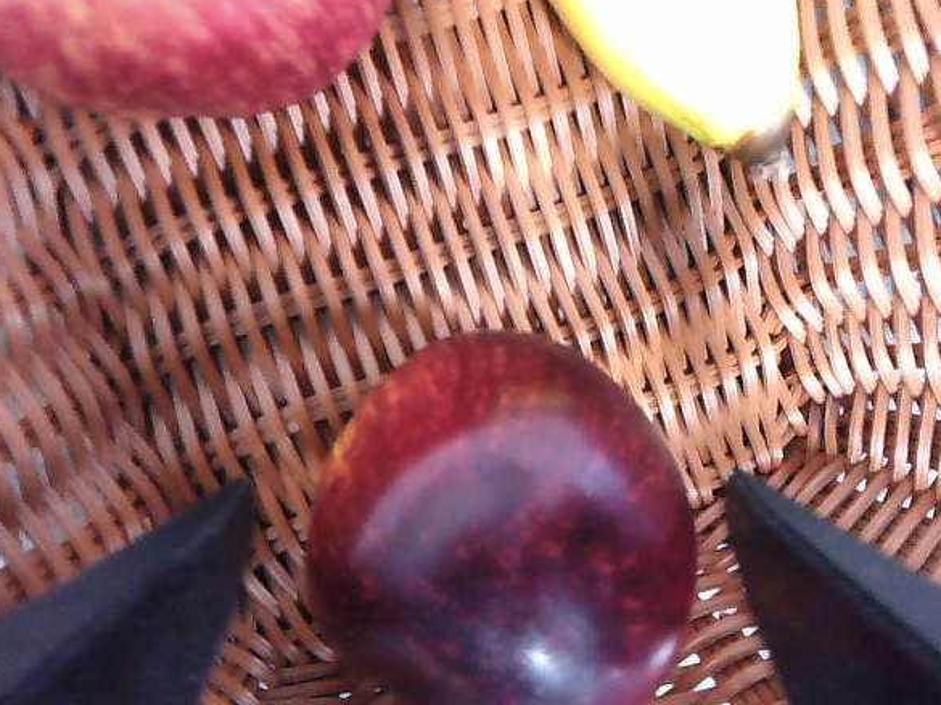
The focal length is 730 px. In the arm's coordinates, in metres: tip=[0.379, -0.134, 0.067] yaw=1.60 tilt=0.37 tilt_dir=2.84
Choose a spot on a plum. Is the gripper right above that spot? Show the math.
Plum: pixel (504, 520)
Where the gripper would land: (499, 495)
Error right in the picture ≈ -0.003 m
Error up in the picture ≈ 0.003 m
Picture right, in the arm's axes = (cos(yaw), sin(yaw)) = (cos(1.60), sin(1.60)) = (-0.029, 1.000)
Picture up, in the arm's axes = (-sin(yaw), cos(yaw)) = (-1.000, -0.029)
Move = error right × picture right + error up × picture up = -0.003 × (-0.029, 1.000) + 0.003 × (-1.000, -0.029) = (-0.003, -0.003) m
Target = tip + move = (0.379, -0.134) + (-0.003, -0.003) = (0.376, -0.137) m
Length of the move = √((-0.003)² + (-0.003)²) = 0.004 m
Lined up (within 0.02 m)? 0.004 < 0.02, so yes
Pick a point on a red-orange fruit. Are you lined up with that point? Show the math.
Red-orange fruit: pixel (166, 13)
Where the gripper would land: (499, 495)
Error right in the picture ≈ -0.043 m
Error up in the picture ≈ 0.065 m
Picture right, in the arm's axes = (cos(yaw), sin(yaw)) = (cos(1.60), sin(1.60)) = (-0.029, 1.000)
Picture up, in the arm's axes = (-sin(yaw), cos(yaw)) = (-1.000, -0.029)
Move = error right × picture right + error up × picture up = -0.043 × (-0.029, 1.000) + 0.065 × (-1.000, -0.029) = (-0.064, -0.045) m
Target = tip + move = (0.379, -0.134) + (-0.064, -0.045) = (0.315, -0.179) m
Length of the move = √((-0.064)² + (-0.045)²) = 0.078 m
Lined up (within 0.02 m)? 0.078 ≥ 0.02, so no
